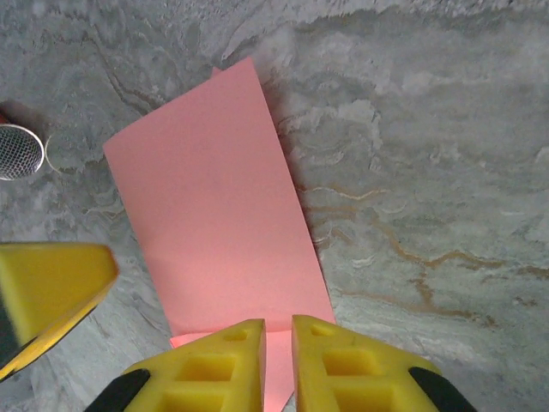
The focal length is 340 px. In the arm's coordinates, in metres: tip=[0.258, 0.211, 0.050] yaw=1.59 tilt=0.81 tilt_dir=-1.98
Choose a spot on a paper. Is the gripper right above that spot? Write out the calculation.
Paper: at (214, 224)
Where the gripper would land: (346, 295)
Error right in the picture ≈ -0.066 m
Error up in the picture ≈ 0.019 m
Picture right, in the arm's axes = (cos(yaw), sin(yaw)) = (cos(1.59), sin(1.59)) = (-0.019, 1.000)
Picture up, in the arm's axes = (-sin(yaw), cos(yaw)) = (-1.000, -0.019)
Move = error right × picture right + error up × picture up = -0.066 × (-0.019, 1.000) + 0.019 × (-1.000, -0.019) = (-0.018, -0.066) m
New position = tip + move = (0.258, 0.211) + (-0.018, -0.066) = (0.240, 0.145) m
Length of the move = √((-0.018)² + (-0.066)²) = 0.068 m
Lined up (within 0.02 m)? 0.068 ≥ 0.02, so no
